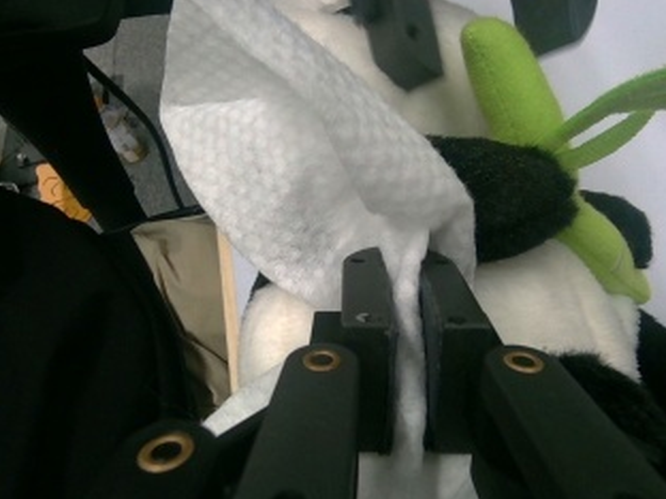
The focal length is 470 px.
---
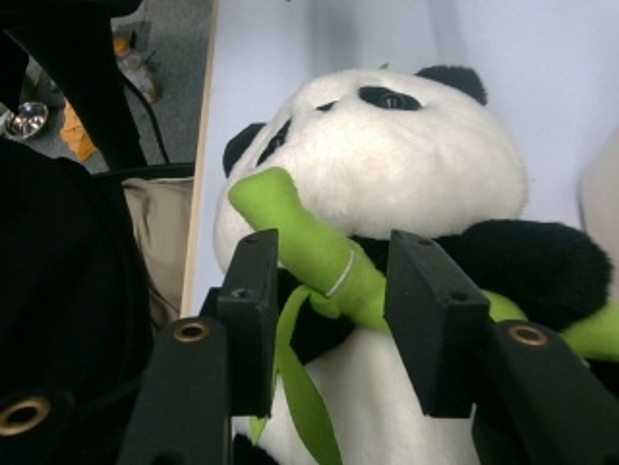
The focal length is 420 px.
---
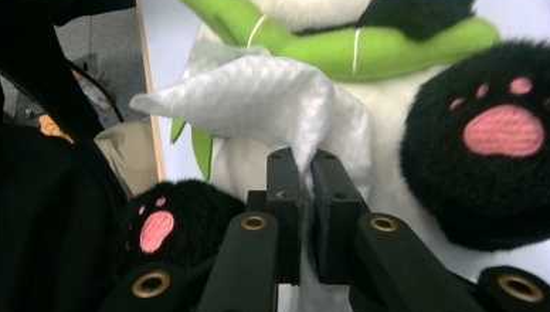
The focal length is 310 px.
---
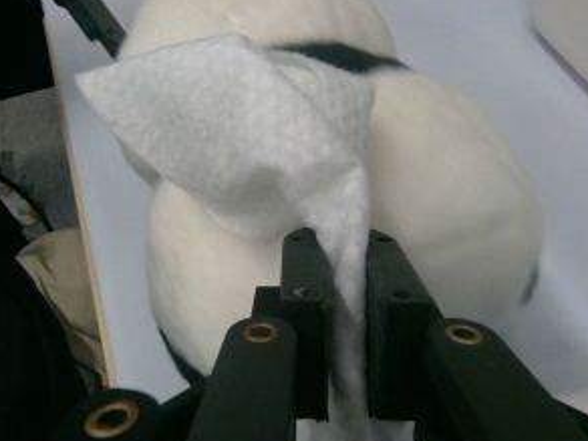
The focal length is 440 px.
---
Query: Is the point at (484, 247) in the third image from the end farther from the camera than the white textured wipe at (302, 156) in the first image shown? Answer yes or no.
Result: yes
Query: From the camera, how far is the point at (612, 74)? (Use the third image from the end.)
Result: 28.7cm
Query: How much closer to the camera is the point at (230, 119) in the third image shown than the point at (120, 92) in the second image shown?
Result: 36.8cm
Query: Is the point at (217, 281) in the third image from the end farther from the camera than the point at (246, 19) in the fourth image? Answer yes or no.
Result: yes
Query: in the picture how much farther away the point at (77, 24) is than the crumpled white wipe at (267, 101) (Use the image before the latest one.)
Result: 138.7cm
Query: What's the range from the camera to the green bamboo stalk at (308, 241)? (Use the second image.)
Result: 11.6cm
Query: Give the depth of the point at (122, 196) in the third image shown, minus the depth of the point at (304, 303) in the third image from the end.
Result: 20.1cm
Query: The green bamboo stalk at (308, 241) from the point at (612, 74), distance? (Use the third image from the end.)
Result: 28.5cm
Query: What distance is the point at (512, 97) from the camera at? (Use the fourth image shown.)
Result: 28.6cm
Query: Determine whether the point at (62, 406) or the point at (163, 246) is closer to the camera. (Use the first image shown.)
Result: the point at (62, 406)
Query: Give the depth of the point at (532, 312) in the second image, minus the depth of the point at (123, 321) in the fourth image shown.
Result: -13.3cm
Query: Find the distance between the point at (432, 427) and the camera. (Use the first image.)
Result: 7.9cm
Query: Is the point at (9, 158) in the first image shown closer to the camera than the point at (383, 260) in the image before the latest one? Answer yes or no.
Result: no
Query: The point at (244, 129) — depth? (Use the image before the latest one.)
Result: 13.1cm
